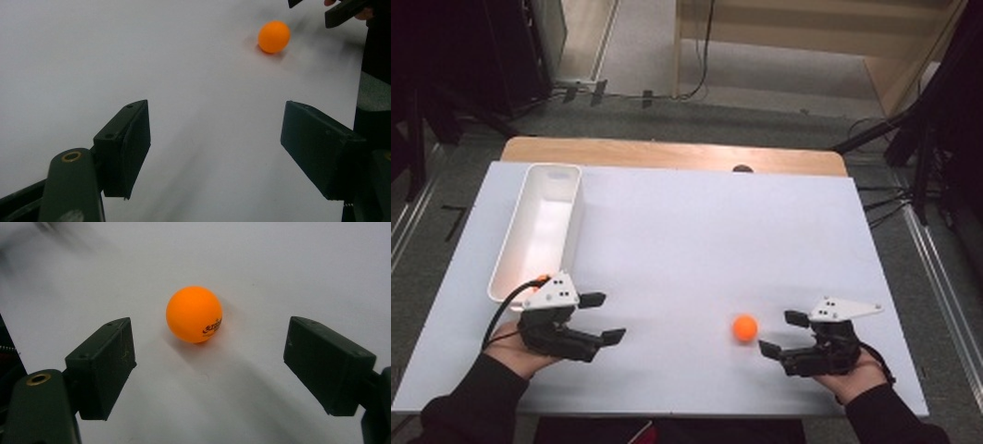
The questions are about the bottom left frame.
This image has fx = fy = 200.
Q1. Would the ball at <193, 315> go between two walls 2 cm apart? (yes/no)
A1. no

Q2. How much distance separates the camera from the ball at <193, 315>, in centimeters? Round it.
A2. 12

